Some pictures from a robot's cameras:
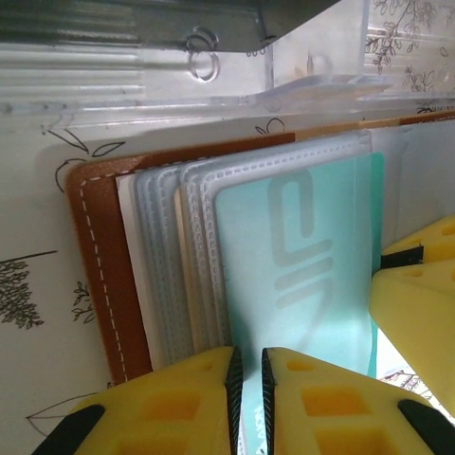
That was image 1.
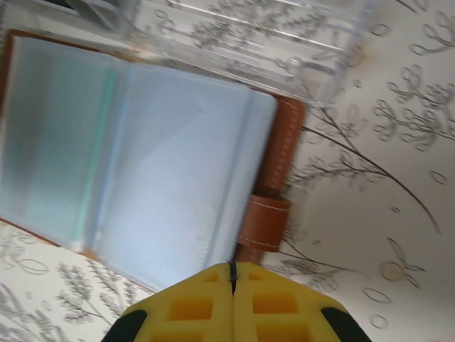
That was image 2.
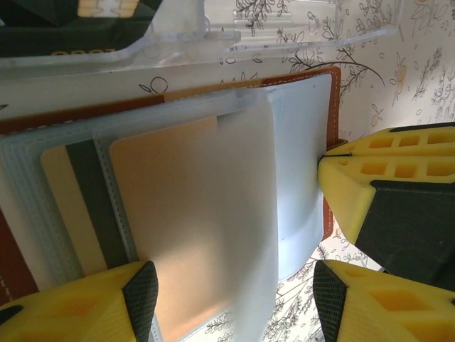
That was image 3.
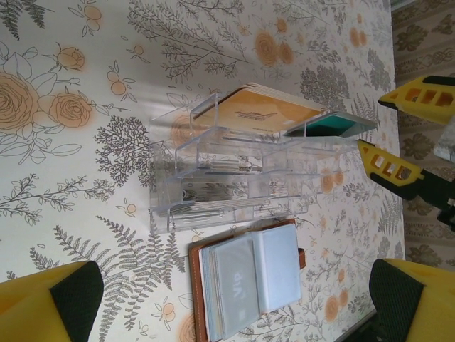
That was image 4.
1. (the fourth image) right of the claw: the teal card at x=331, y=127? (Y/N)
Y
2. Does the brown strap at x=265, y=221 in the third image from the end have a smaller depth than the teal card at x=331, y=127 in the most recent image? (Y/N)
Y
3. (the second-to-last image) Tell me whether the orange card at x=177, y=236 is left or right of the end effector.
left
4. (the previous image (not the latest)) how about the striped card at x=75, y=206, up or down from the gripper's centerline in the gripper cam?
up
